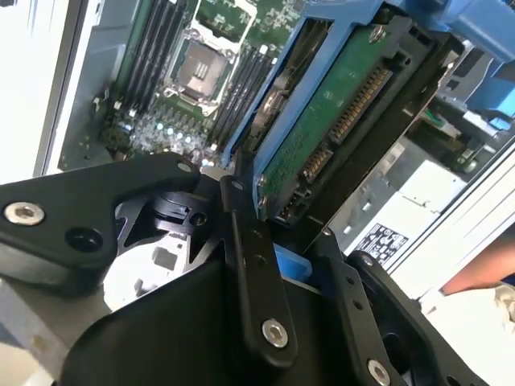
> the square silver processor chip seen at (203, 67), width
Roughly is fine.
I'd estimate 5 cm.
